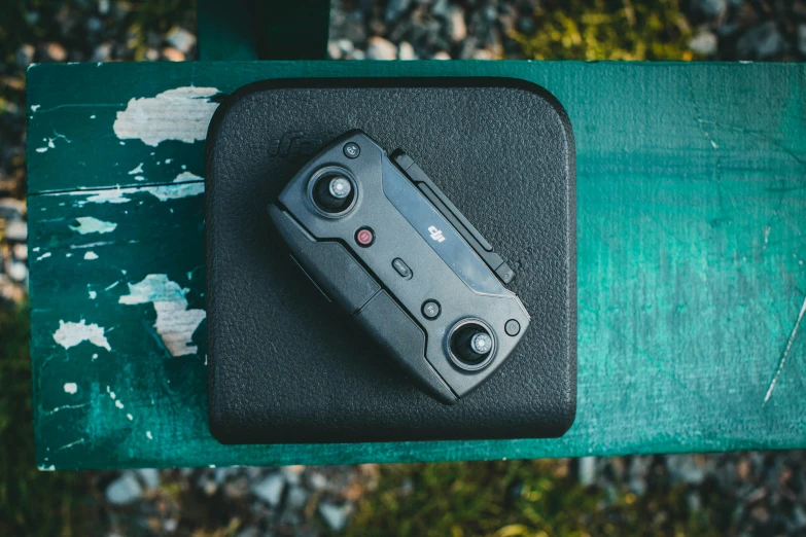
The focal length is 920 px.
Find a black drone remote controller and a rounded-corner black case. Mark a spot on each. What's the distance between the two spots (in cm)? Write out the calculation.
Black drone remote controller: at (403, 264), depth ≈ 47.7 cm
Rounded-corner black case: at (310, 336), depth ≈ 49.7 cm
Difference across the image ≈ 6.4 cm
Depth difference = 49.7 - 47.7 = 2.0 cm
Total distance = sqrt(difference across the image^2 + depth difference^2) = sqrt(6.4^2 + 2.0^2) = 6.7 cm
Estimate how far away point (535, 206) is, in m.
0.504
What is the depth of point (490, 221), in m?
0.504
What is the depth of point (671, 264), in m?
0.551
